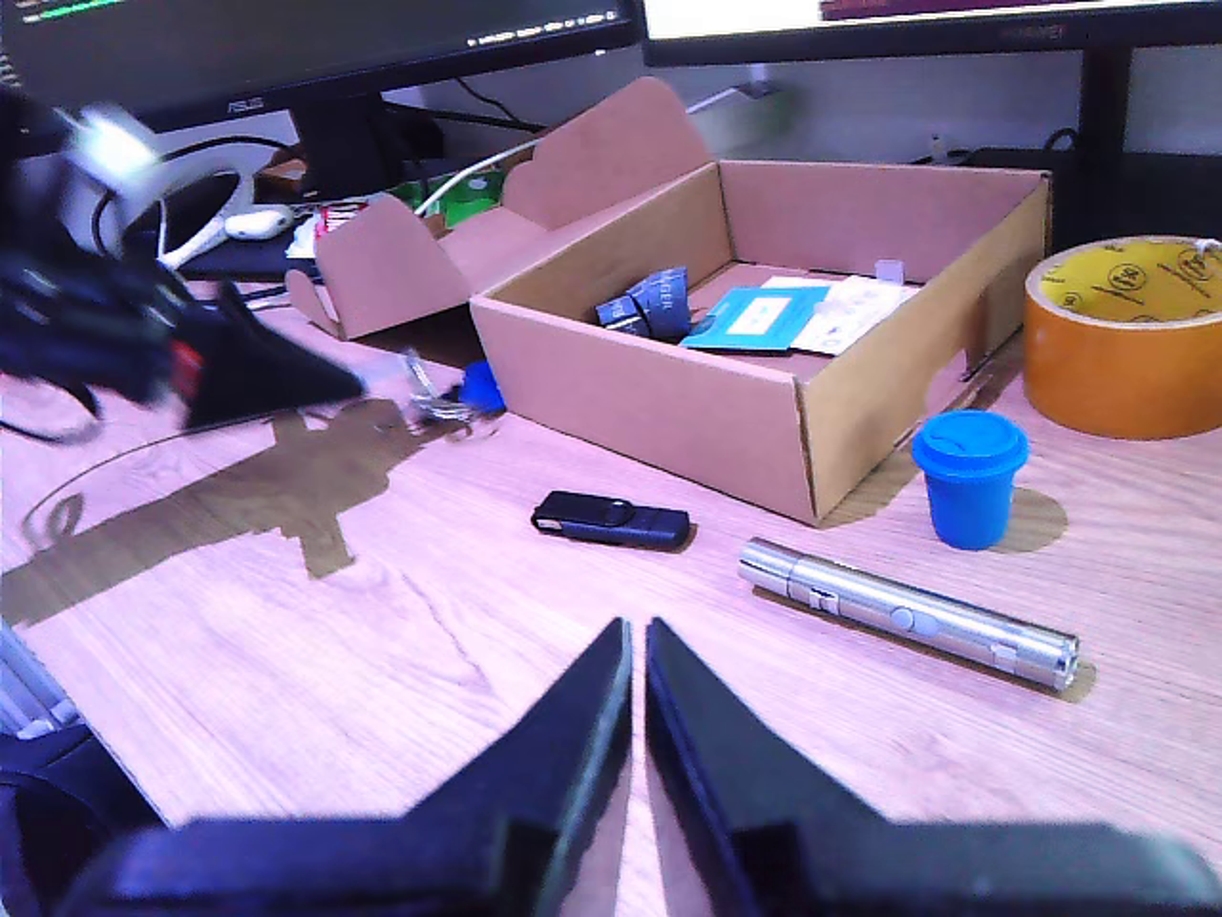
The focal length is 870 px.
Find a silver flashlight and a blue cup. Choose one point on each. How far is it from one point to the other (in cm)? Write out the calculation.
Silver flashlight: at (1028, 650), depth ≈ 25.8 cm
Blue cup: at (969, 453), depth ≈ 29.4 cm
Difference across the image ≈ 5.8 cm
Depth difference = 29.4 − 25.8 = 3.6 cm
Distance = √(difference across the image² + depth difference²) = √(5.8² + 3.6²) = 6.8 cm
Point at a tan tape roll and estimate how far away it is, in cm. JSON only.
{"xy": [1114, 383], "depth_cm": 33.7}
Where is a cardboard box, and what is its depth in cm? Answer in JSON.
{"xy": [680, 205], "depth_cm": 52.4}
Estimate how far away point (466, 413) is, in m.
0.479
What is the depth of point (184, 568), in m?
0.421
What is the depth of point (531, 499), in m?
0.405
